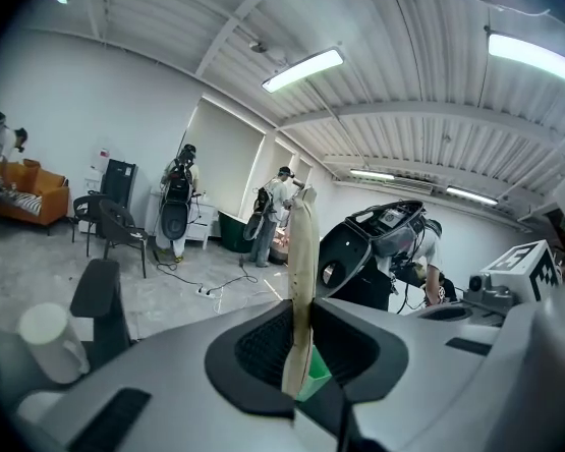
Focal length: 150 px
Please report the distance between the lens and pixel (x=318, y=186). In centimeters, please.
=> Roughly 467.1 centimeters from the viewpoint.
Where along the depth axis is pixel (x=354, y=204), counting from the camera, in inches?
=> That's 175.7 inches.
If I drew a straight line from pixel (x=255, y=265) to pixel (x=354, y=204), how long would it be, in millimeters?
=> Around 3612 millimeters.
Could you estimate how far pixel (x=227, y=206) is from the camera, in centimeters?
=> Approximately 316.2 centimeters.
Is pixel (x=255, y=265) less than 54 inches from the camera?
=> no
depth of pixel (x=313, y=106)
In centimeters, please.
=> The depth is 218.6 centimeters.
